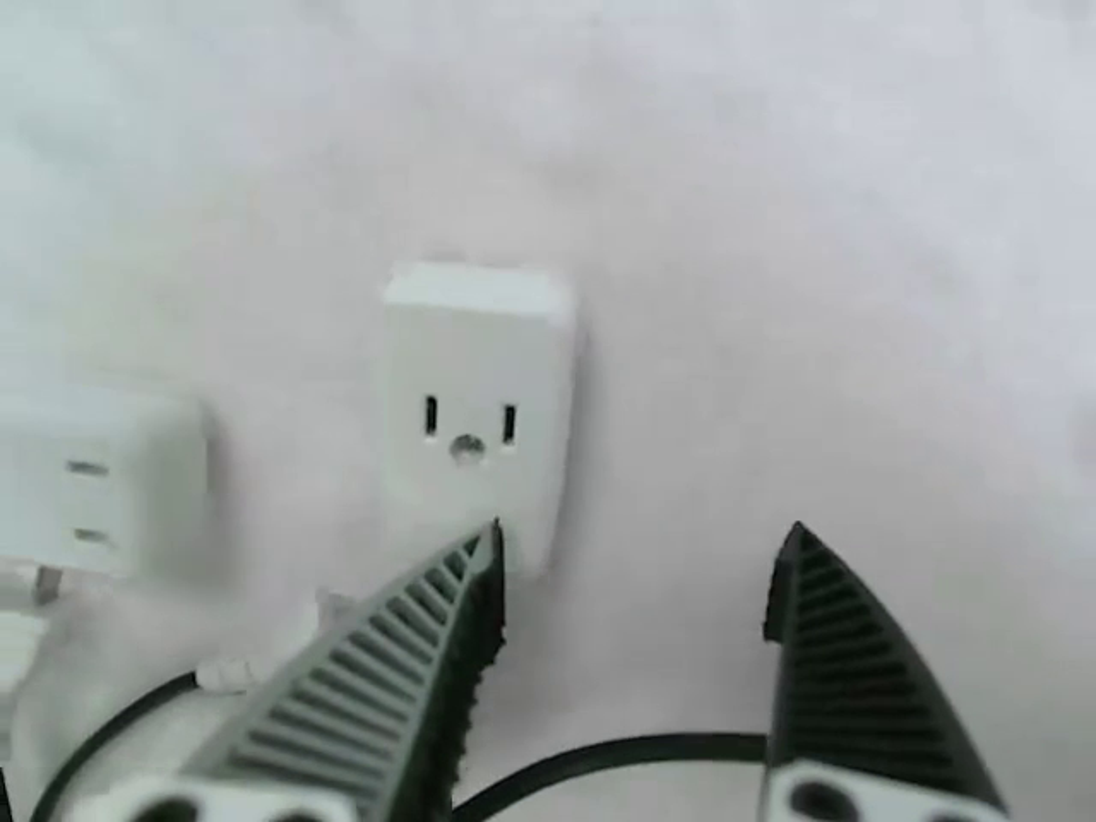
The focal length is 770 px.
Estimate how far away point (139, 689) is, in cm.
16.7
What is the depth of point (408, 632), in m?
0.099
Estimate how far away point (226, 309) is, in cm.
13.8
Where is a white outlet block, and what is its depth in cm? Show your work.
Location: (476, 420)
Edges: (381, 407), (570, 426)
Apparent span = √((570 − 381)² + (426 − 407)²) = 190 px
Physical span ≈ 3.1 cm
Depth = focal length × physical span / apparent span = 770 × 3.1 / 190 = 12.6 cm
